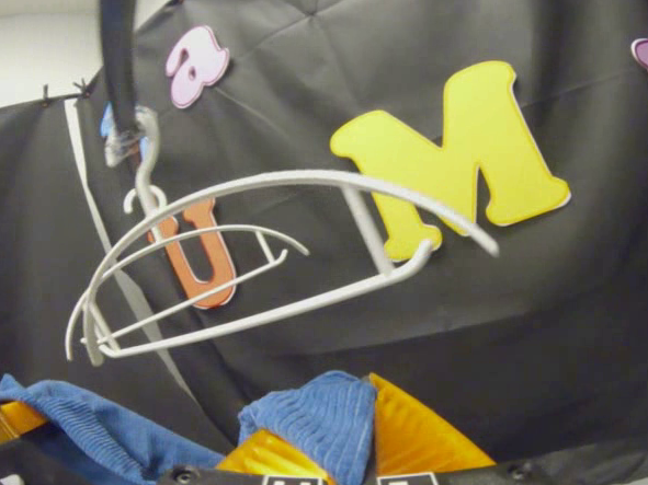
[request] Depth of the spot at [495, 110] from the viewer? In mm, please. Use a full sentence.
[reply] From the lens, the spot at [495, 110] is about 488 millimetres away.
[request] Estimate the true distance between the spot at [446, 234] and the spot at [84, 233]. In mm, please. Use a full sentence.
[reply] The estimated distance from the spot at [84, 233] to the spot at [446, 234] is 1040 millimetres.
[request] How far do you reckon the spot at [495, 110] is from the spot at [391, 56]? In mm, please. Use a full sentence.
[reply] Measured point to point, the spot at [495, 110] and the spot at [391, 56] are 221 millimetres apart.
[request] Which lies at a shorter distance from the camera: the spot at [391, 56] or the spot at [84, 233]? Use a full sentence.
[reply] Comparing the spot at [391, 56] with the spot at [84, 233], the nearer to the camera is the spot at [391, 56].
